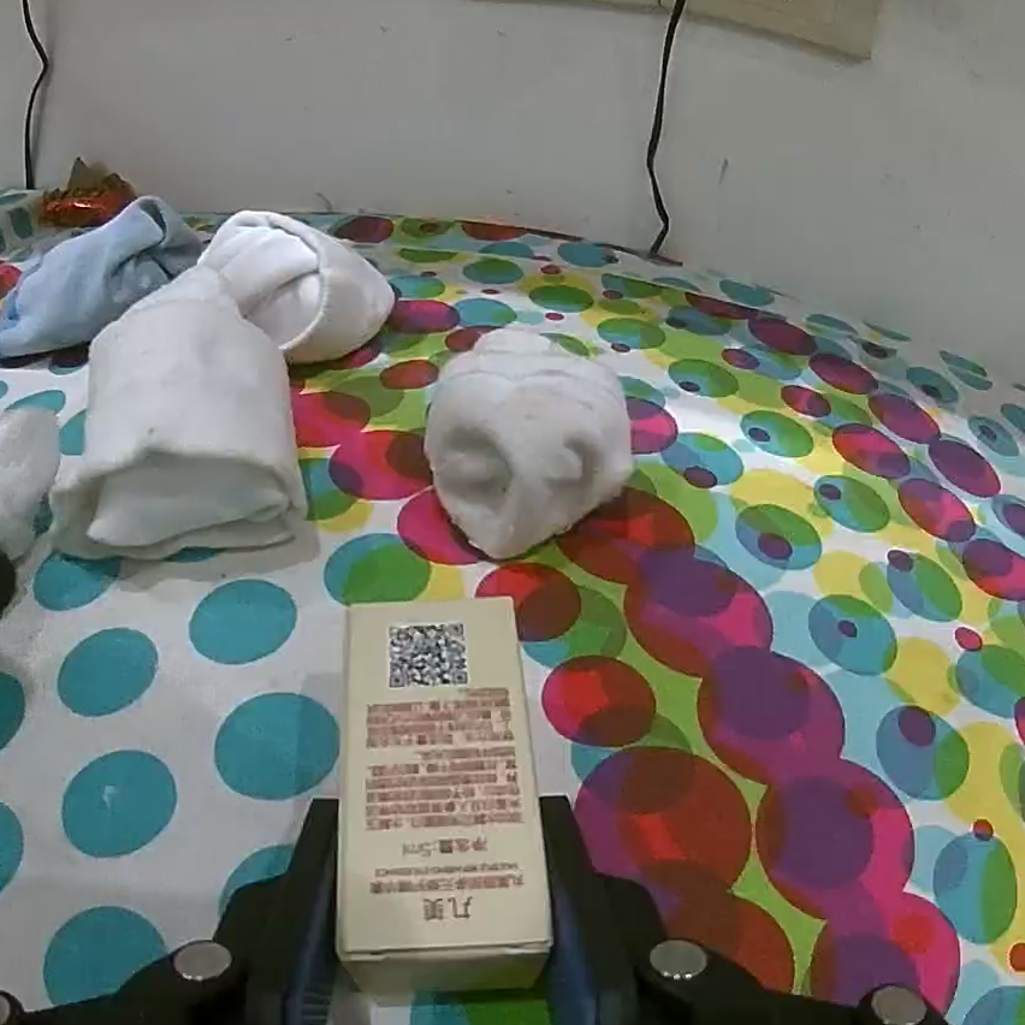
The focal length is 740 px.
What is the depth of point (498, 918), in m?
0.09
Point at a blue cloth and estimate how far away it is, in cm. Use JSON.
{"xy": [89, 277], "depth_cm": 22.1}
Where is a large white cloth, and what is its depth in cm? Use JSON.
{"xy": [523, 419], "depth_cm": 15.4}
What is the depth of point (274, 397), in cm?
16.5
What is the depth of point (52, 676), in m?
0.15
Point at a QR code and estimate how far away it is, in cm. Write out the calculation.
Position in the image: (424, 652)
Opposite edges: (389, 655), (466, 655)
Apparent span = 466 - 389 = 77 px
Physical span ≈ 1.2 cm
Depth = focal length × physical span / apparent span = 740 × 1.2 / 77 = 11.5 cm
